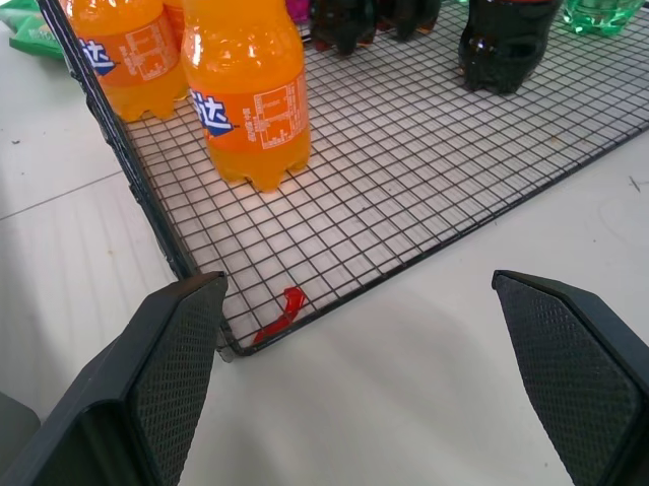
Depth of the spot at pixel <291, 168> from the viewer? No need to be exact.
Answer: It's 25 cm away.
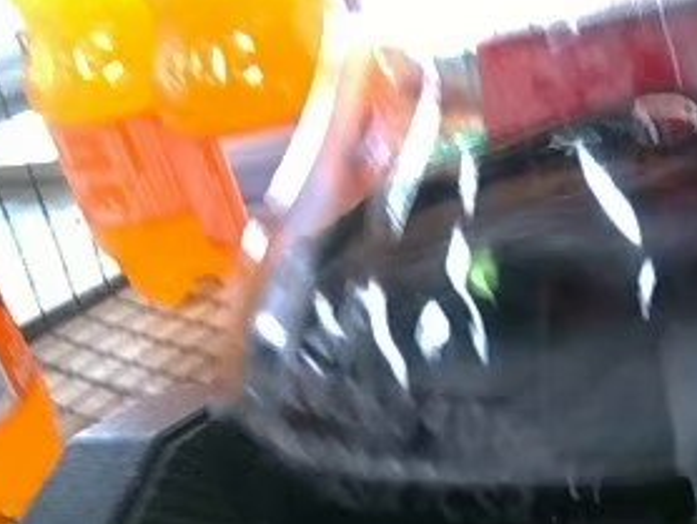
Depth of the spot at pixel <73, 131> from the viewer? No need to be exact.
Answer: It's 31 cm away.
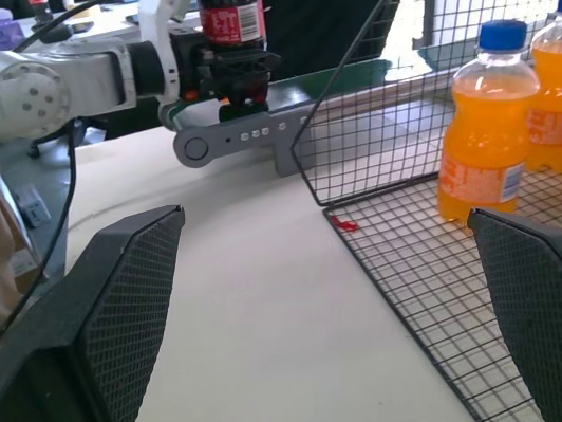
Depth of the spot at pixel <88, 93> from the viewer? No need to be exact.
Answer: It's 34 cm away.
